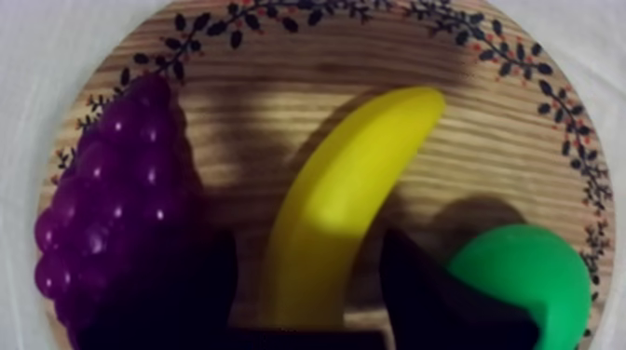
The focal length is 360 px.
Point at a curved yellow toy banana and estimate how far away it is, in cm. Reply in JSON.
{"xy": [345, 205], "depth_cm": 11.4}
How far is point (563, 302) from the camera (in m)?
0.099
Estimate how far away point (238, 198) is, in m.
0.147
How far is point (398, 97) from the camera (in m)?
0.124
